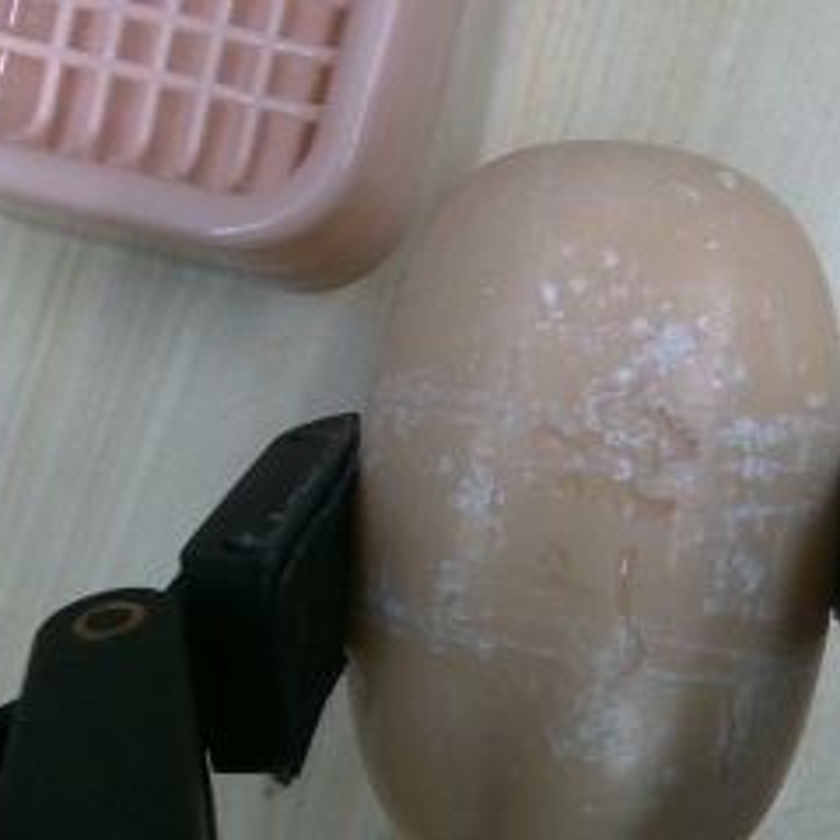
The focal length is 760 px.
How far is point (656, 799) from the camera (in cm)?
7.4
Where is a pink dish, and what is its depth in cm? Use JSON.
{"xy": [302, 225], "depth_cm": 10.7}
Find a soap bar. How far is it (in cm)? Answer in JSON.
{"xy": [603, 474], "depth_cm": 7.5}
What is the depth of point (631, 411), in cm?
7.5
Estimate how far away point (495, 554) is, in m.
0.075
